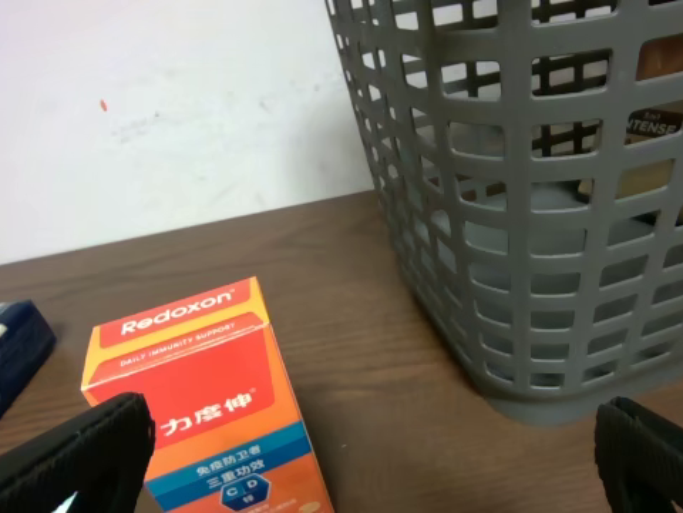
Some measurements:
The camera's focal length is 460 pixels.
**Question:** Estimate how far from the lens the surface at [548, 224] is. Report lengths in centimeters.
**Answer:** 17.7

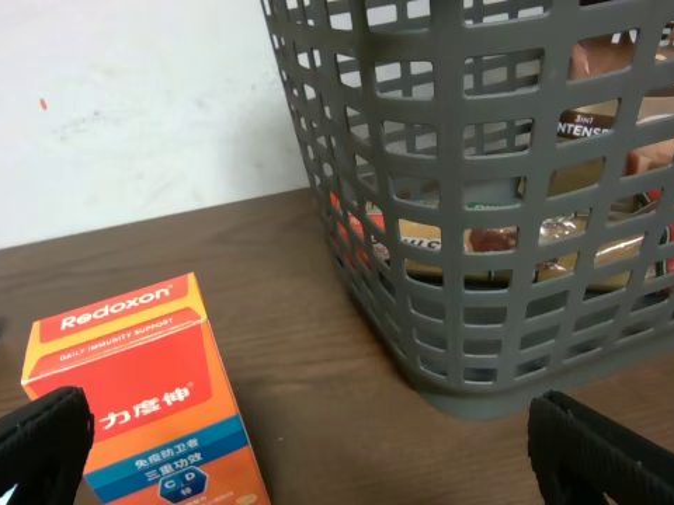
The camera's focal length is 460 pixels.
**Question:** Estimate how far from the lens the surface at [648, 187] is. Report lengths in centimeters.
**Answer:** 19.9

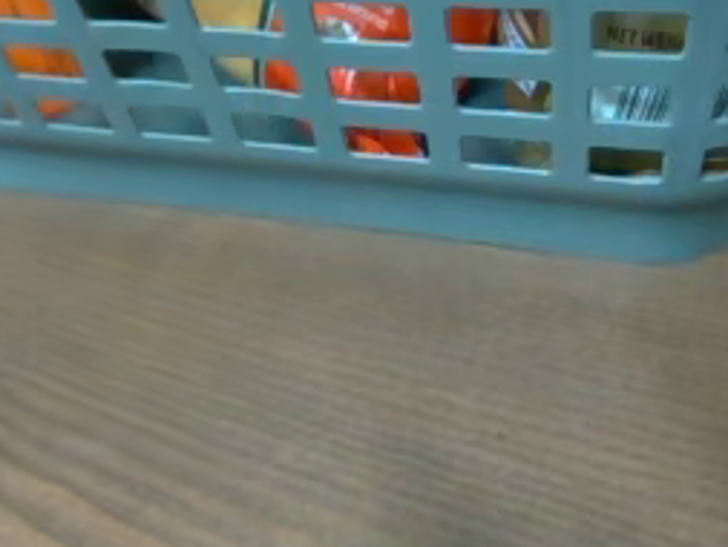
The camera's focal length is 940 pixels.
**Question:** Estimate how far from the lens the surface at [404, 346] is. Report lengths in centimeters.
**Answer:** 29.0

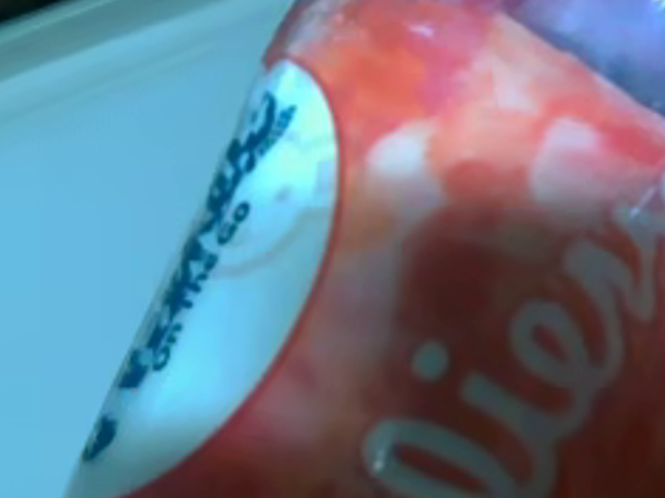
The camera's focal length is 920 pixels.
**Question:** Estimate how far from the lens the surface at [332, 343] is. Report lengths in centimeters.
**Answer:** 6.4

